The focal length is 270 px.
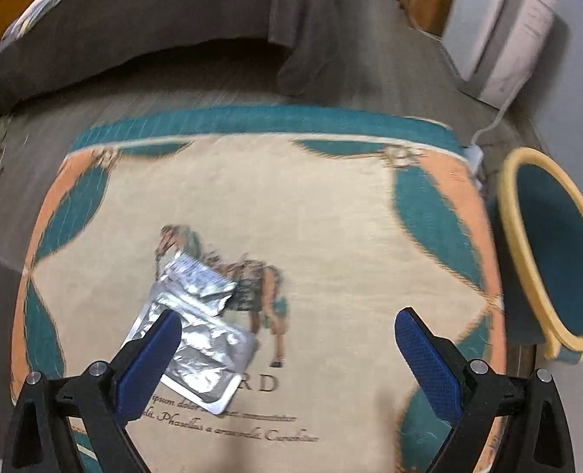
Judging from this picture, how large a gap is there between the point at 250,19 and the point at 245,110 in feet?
1.471

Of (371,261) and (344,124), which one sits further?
(344,124)

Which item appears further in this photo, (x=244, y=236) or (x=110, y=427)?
(x=244, y=236)

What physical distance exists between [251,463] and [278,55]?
97.3 centimetres

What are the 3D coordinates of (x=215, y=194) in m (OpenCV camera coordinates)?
(-0.068, -0.038, 0.229)

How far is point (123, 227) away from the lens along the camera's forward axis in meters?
0.216

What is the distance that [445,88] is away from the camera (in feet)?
2.302

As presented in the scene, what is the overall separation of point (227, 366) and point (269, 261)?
0.282ft

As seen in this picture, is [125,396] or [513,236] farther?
[513,236]

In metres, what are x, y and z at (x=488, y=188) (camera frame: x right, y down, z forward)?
(0.490, -0.121, 0.522)

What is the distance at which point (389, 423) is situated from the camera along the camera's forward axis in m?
0.145

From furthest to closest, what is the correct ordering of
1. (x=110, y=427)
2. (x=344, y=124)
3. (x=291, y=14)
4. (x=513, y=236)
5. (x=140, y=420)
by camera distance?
(x=291, y=14)
(x=344, y=124)
(x=513, y=236)
(x=140, y=420)
(x=110, y=427)

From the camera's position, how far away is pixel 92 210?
22.4 cm

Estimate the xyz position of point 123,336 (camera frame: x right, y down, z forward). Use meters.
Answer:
(-0.136, 0.081, 0.175)

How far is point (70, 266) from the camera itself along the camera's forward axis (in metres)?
0.197

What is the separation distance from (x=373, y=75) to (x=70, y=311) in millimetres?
903

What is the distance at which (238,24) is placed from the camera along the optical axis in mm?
495

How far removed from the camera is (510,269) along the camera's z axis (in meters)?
0.184

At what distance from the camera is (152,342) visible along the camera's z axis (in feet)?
0.263

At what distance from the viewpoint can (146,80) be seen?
0.702 meters

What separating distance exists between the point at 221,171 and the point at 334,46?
2.155 feet

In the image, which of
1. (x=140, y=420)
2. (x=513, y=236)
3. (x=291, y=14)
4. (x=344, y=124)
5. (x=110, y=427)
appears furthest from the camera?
(x=291, y=14)

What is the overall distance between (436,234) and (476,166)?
412 millimetres
